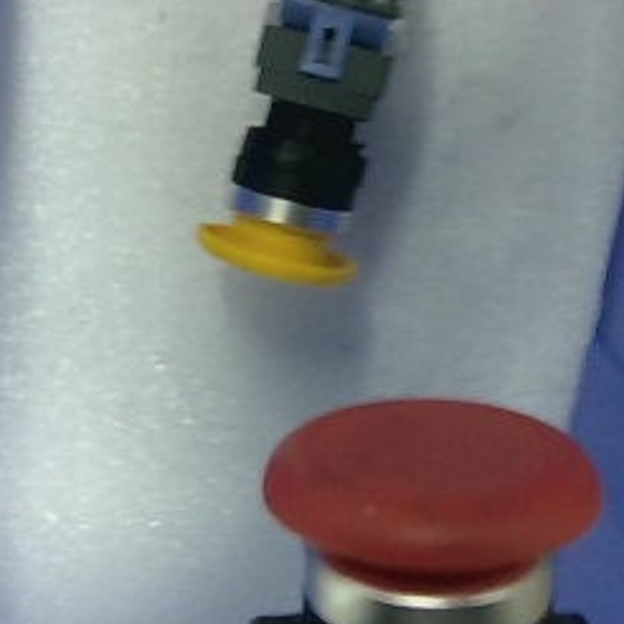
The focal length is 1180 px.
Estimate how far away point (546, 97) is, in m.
0.294
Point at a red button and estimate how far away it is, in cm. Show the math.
Location: (422, 495)
Edge pixels: (265, 497), (599, 497)
Apparent span = 599 − 265 = 334 px
Real span ≈ 3.7 cm
Distance from the camera = focal length × real span ÷ apparent span = 1180 × 3.7 ÷ 334 = 13.1 cm
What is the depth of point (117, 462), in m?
0.309
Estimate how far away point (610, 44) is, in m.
0.292
